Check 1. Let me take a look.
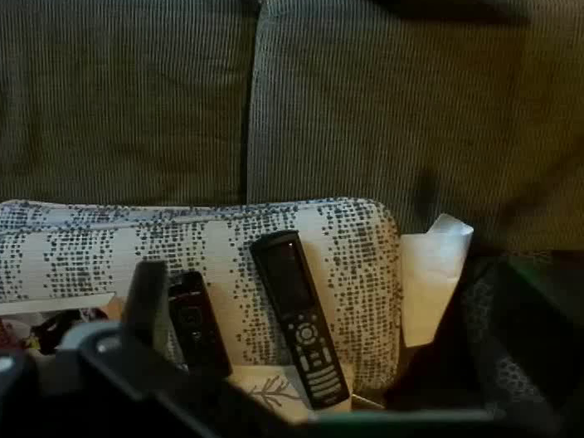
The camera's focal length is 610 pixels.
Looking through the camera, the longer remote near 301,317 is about 0.749 metres away.
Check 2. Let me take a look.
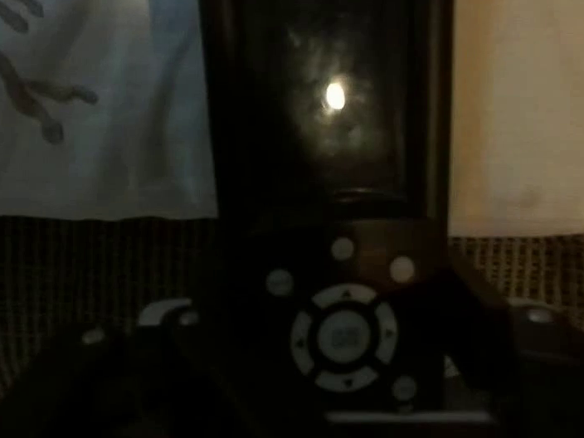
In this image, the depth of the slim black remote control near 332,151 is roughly 0.140 metres.
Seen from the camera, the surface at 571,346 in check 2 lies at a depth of 0.120 metres.
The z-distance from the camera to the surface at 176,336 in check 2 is 0.117 metres.
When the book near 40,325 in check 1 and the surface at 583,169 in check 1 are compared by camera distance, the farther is the surface at 583,169 in check 1.
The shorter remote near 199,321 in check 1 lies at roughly 0.741 metres from the camera.
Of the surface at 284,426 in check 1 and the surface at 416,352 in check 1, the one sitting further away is the surface at 416,352 in check 1.
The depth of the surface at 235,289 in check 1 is 0.755 metres.
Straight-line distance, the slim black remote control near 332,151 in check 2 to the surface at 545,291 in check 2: 0.144 metres.
